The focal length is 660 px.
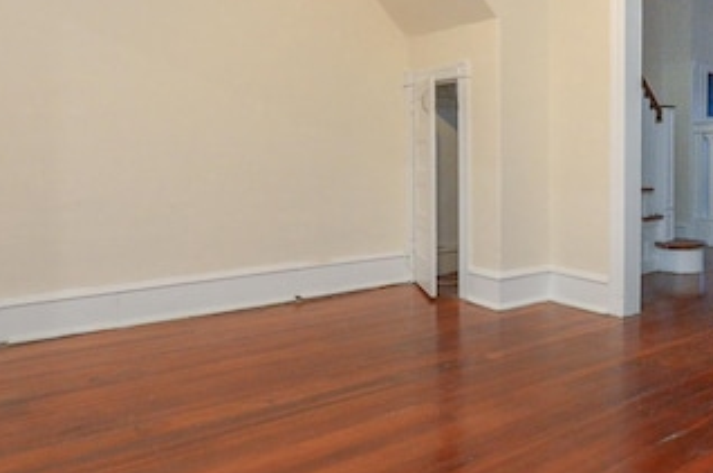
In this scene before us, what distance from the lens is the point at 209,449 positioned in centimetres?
240

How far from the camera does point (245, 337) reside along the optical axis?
12.6 feet

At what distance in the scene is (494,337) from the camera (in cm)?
361

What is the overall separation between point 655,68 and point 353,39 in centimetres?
413

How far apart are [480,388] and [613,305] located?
1.56m

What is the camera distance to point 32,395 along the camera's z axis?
10.1ft

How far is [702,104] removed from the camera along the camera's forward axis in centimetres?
703

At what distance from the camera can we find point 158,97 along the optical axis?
4.22 metres

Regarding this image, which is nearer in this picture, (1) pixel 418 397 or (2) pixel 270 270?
(1) pixel 418 397

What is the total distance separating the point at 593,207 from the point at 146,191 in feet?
9.04

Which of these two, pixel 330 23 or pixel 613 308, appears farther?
pixel 330 23

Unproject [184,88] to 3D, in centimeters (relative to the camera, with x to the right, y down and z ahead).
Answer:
(-102, -91, 429)

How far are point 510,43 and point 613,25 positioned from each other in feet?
2.17

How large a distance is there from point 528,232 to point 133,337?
8.17ft

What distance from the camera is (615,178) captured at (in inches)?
153

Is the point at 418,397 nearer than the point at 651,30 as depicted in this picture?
Yes

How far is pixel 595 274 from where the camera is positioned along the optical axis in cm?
407

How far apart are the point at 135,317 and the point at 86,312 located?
0.27 m

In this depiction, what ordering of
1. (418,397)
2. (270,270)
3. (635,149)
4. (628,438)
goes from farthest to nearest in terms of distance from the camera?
1. (270,270)
2. (635,149)
3. (418,397)
4. (628,438)

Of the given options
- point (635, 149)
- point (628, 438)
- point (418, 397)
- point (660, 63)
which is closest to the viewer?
point (628, 438)

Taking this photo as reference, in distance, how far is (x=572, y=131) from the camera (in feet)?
13.8

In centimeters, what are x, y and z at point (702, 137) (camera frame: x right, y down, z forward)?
(387, -111, 690)

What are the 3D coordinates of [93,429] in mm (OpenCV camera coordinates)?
(-960, 721, 2659)
